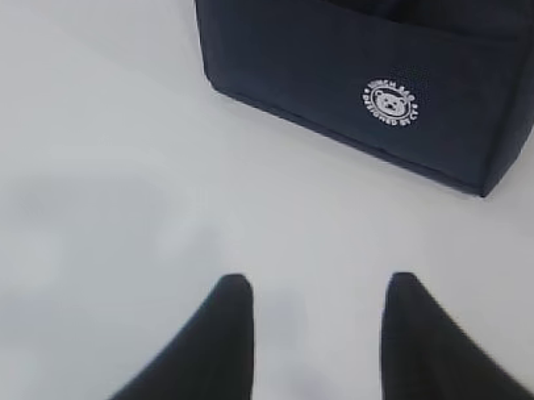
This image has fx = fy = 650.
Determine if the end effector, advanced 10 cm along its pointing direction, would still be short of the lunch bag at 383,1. Yes
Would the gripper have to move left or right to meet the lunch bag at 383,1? Right
